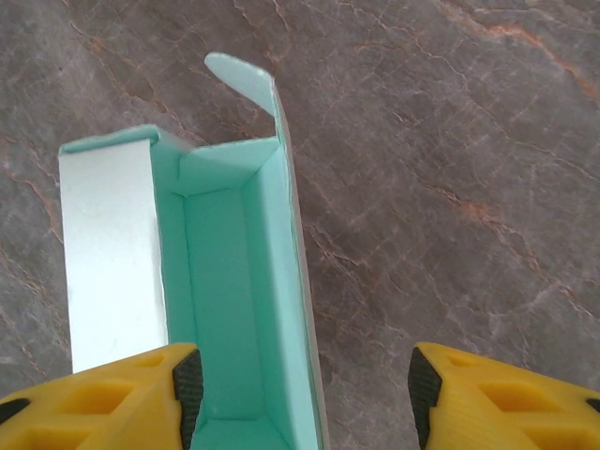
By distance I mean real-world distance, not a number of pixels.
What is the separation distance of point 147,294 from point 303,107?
0.504ft

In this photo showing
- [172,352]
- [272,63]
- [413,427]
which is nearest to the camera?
[172,352]

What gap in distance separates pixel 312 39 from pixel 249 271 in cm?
15.3

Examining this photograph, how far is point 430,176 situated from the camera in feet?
0.729

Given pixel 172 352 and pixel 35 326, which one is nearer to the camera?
pixel 172 352

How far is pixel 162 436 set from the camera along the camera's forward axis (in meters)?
0.070

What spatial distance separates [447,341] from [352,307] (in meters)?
0.059

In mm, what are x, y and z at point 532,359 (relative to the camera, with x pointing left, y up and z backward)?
(-133, -80, -211)

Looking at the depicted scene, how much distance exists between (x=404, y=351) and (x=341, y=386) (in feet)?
0.142

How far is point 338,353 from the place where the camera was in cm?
22.1

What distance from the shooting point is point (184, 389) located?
82 mm

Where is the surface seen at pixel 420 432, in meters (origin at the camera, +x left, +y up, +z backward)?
(-0.028, -0.051, -0.087)

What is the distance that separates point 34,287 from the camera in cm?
24.0

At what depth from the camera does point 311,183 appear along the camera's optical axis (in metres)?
0.229

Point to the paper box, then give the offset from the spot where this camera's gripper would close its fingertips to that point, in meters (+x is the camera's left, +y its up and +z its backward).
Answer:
(220, 281), offset (0.052, -0.002, -0.134)

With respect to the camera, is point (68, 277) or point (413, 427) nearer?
point (68, 277)

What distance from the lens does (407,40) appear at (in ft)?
0.750

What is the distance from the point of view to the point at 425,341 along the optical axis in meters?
0.217
